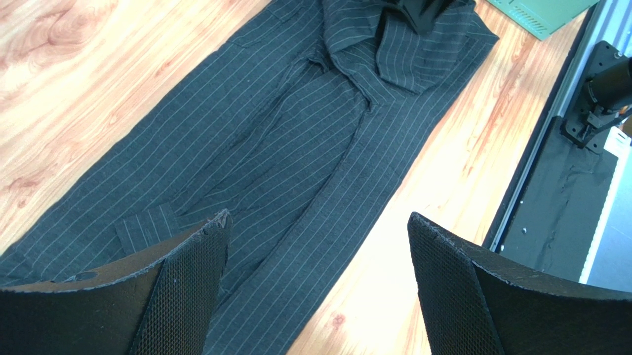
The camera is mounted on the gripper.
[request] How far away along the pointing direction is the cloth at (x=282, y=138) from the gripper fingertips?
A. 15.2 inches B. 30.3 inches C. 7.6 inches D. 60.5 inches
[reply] C. 7.6 inches
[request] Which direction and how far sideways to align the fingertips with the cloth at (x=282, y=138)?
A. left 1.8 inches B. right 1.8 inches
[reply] A. left 1.8 inches
